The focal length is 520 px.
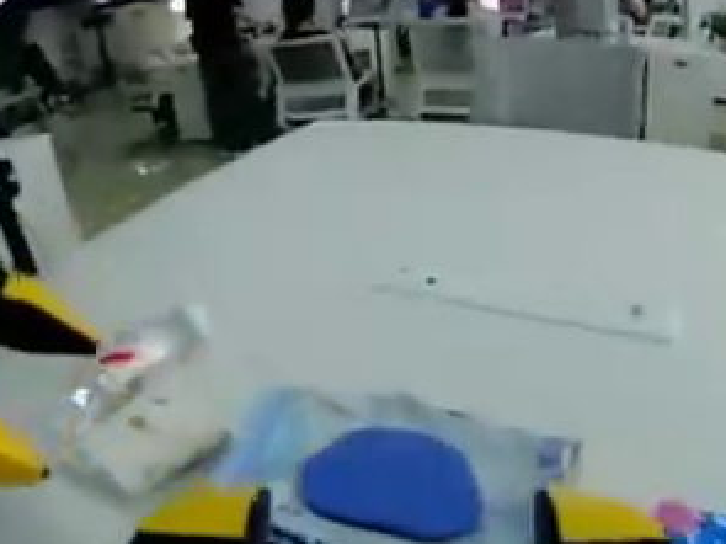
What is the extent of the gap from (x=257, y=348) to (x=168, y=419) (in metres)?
0.148

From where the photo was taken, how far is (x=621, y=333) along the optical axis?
39.2 centimetres

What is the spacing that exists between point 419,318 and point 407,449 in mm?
160

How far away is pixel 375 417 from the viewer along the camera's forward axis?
0.333m

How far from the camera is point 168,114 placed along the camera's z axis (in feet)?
14.373

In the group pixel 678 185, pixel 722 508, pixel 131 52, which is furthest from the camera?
pixel 131 52

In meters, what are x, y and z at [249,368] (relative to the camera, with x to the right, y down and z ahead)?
(-0.094, 0.079, 0.414)

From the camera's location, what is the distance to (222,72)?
135.93 inches

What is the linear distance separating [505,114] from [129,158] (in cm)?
382.3

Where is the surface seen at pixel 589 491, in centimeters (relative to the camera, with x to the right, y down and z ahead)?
(13.4, 13.3, 26.9)

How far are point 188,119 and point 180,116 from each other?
4.75 inches

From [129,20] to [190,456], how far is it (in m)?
6.157

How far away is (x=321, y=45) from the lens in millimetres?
2624

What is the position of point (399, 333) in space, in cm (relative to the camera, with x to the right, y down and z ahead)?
(3.1, 5.2, 43.2)

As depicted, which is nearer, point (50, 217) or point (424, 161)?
point (424, 161)

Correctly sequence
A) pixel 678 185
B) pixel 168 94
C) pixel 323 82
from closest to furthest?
pixel 678 185
pixel 323 82
pixel 168 94

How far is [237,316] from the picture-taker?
19.08 inches

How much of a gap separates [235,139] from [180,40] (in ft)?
9.066

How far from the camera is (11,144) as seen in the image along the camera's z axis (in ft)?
5.724

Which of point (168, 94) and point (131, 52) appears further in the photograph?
point (131, 52)

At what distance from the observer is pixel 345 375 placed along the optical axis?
1.297 ft

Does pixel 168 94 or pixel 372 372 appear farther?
pixel 168 94

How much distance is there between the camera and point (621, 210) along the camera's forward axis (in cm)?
59.5
